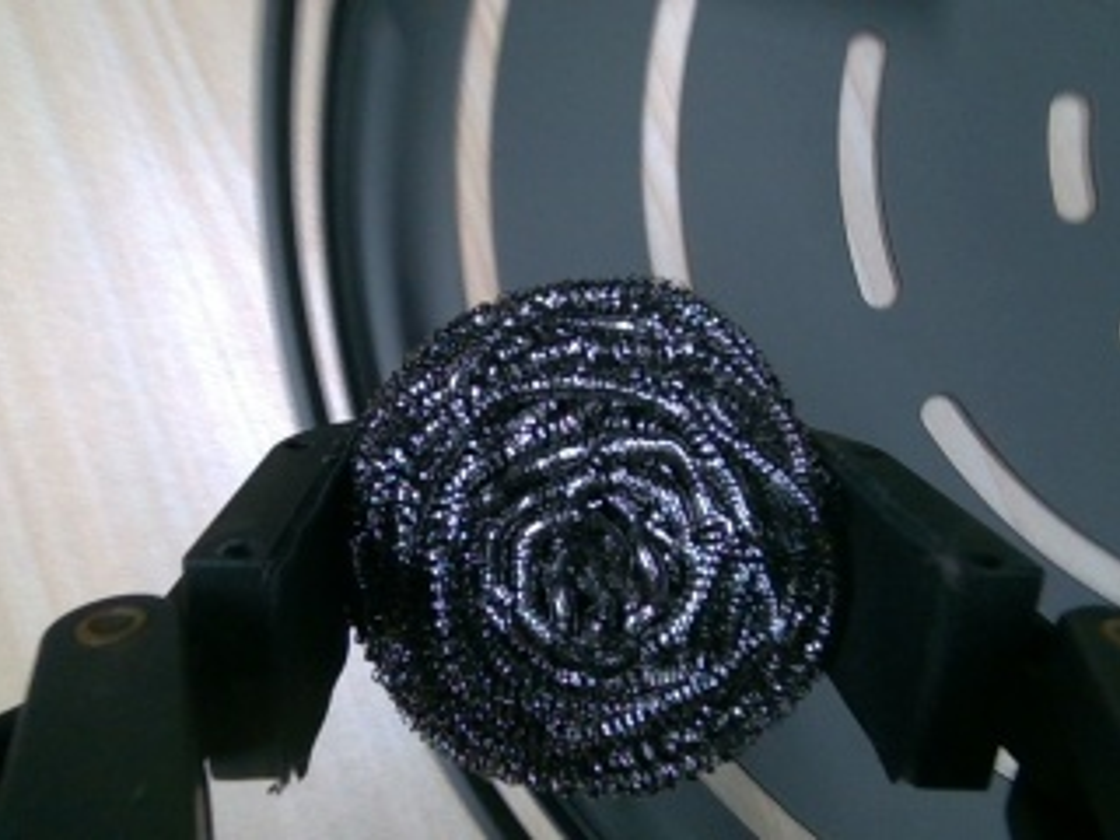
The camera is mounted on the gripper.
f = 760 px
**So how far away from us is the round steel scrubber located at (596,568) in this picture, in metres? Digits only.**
0.065

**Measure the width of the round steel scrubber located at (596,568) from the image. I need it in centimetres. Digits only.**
4.4

